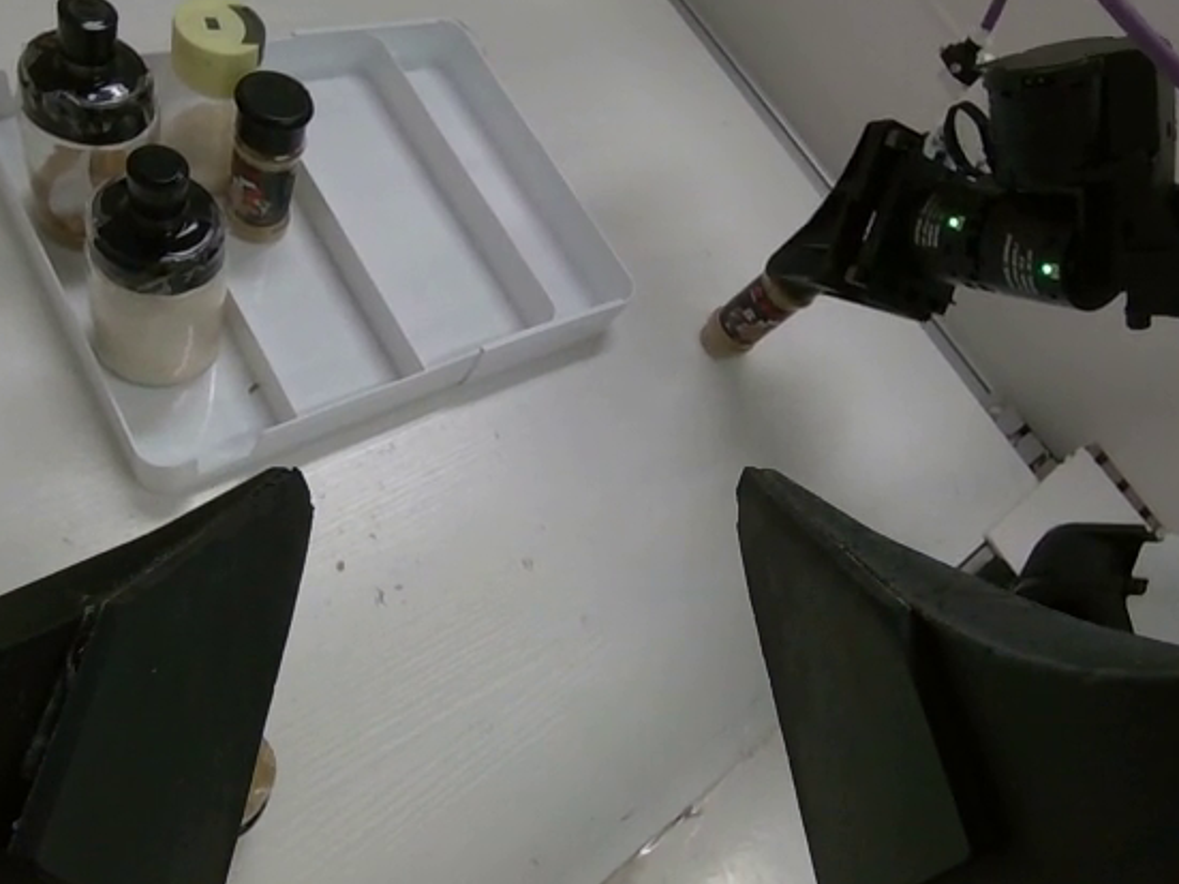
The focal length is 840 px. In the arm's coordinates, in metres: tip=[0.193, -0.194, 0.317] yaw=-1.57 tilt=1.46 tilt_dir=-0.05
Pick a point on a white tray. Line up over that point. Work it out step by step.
White tray: at (446, 264)
Where the gripper would land: (293, 751)
Error right in the image ≈ 0.053 m
Error up in the image ≈ 0.308 m
Image right, in the arm's axes = (cos(yaw), sin(yaw)) = (cos(-1.57), sin(-1.57)) = (0.001, -1.000)
Image up, in the arm's axes = (-sin(yaw), cos(yaw)) = (1.000, 0.001)
Move = error right × image right + error up × image up = 0.053 × (0.001, -1.000) + 0.308 × (1.000, 0.001) = (0.308, -0.053) m
Target = tip + move = (0.193, -0.194) + (0.308, -0.053) = (0.501, -0.247) m
Length of the move = √(0.308² + (-0.053)²) = 0.313 m
Lined up before the move (within 0.02 m)? 0.313 ≥ 0.02, so no
